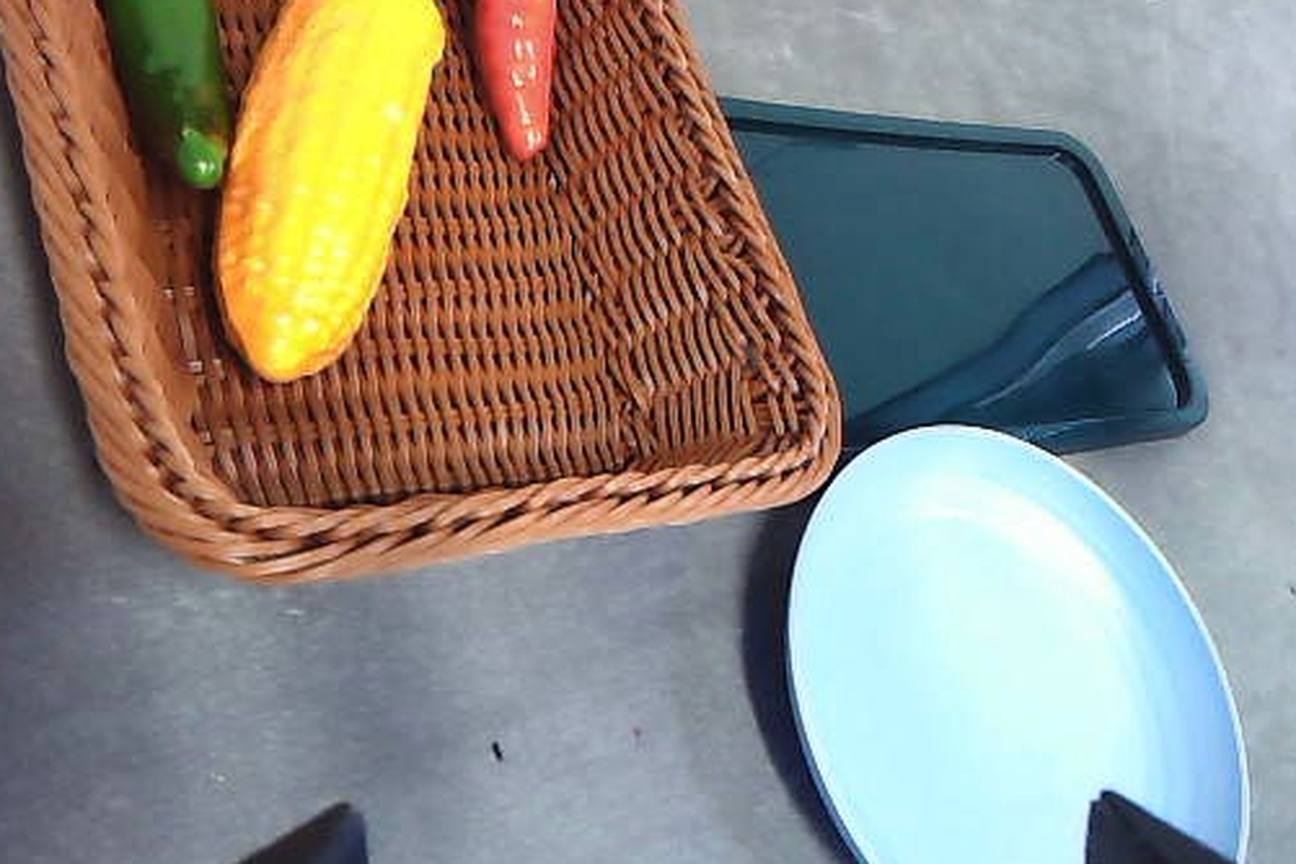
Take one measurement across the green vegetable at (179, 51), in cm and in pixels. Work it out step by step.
Real size: about 2.8 cm
Edges: (115, 62), (222, 44)
Size in pixels = sqrt((222 - 115)^2 + (62 - 44)^2) = 109 px
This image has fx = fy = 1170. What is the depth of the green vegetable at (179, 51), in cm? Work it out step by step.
Distance = focal length * real size / size in pixels = 1170 * 2.8 / 109 = 30.1 cm
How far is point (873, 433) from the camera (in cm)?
44.4
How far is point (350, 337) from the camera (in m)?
0.311
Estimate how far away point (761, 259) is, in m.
0.362
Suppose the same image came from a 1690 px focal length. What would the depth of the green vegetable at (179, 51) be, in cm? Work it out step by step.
Distance = focal length * real size / size in pixels = 1690 * 2.8 / 109 = 43.4 cm
